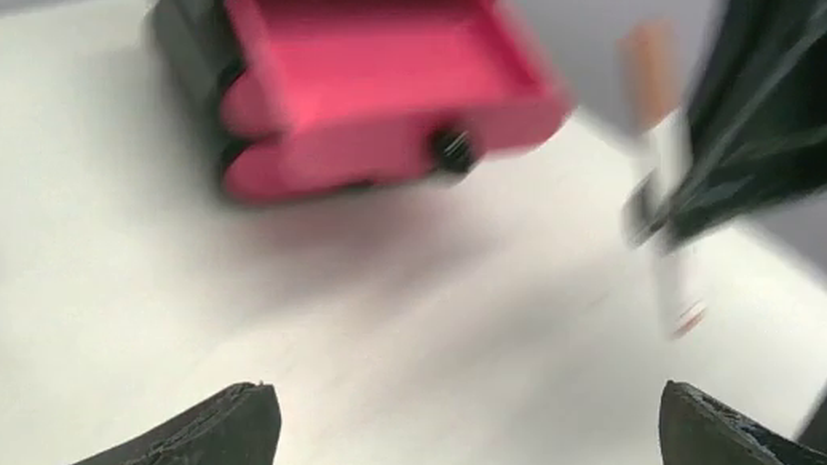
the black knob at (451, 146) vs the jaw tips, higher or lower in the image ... higher
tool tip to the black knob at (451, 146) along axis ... 23.6 centimeters
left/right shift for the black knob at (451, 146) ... 1.2 centimeters left
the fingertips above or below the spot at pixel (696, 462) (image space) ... above
